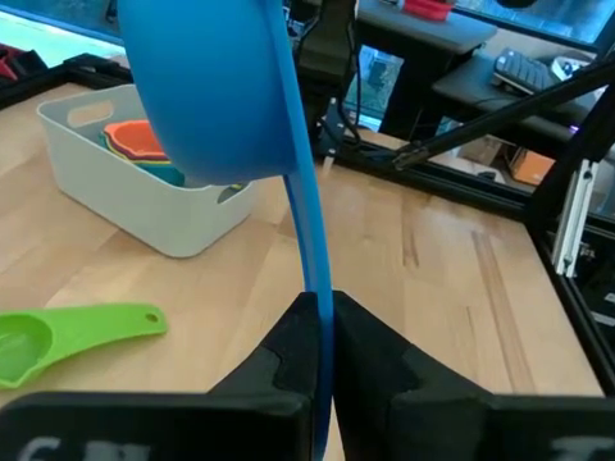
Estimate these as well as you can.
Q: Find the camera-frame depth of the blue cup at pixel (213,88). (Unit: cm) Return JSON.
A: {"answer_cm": 8.8}
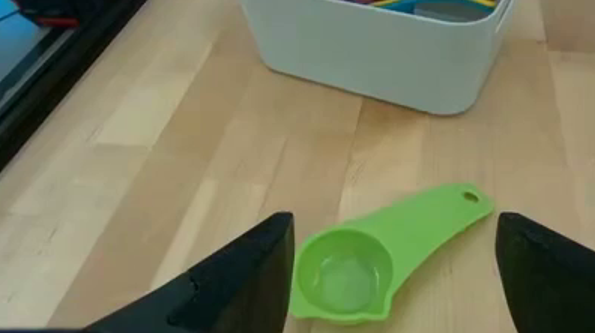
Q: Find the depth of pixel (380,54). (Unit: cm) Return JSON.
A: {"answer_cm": 31.7}
